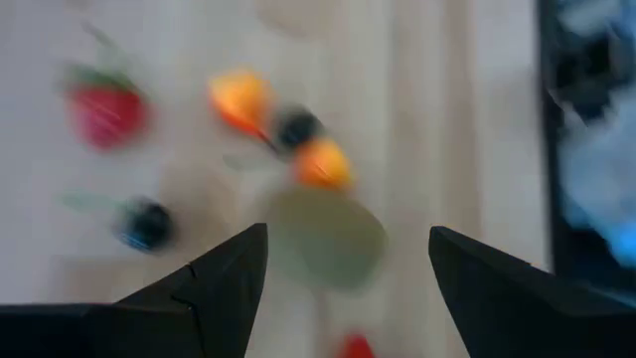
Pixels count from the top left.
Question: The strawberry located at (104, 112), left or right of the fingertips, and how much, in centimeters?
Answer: 10.7 cm to the left

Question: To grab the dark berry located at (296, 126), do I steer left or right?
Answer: Left

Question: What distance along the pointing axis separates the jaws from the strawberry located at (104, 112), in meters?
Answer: Roughly 0.047 m

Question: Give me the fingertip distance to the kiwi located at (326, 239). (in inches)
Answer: Roughly 1.4 in

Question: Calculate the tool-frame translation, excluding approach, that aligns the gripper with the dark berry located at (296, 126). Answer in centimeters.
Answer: 2.4 cm to the left, 2.3 cm up

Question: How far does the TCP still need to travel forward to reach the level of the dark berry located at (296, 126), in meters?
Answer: Roughly 0.080 m

